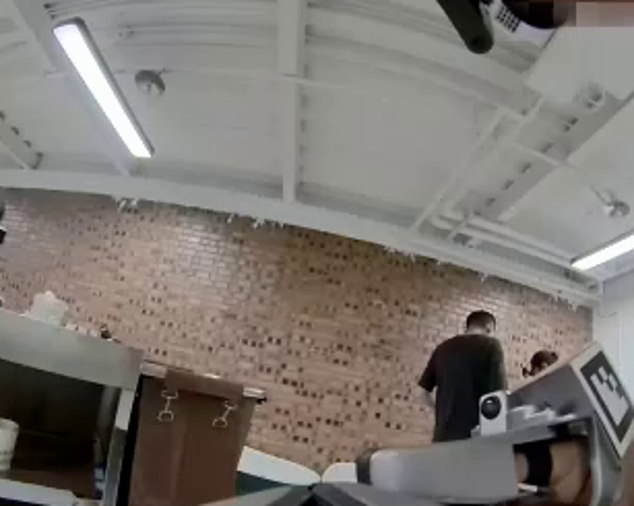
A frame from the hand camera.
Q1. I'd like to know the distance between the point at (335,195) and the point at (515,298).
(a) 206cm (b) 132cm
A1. (a)

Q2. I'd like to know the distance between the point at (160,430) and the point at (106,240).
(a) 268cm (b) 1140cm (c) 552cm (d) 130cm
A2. (a)

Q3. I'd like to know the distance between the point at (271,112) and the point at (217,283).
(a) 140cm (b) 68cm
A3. (a)

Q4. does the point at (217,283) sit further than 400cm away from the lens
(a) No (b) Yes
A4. (a)

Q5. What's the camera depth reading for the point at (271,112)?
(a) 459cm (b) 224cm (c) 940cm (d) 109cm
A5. (b)

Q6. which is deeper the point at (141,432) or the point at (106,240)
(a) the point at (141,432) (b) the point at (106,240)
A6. (b)

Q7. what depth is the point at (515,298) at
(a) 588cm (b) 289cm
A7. (b)

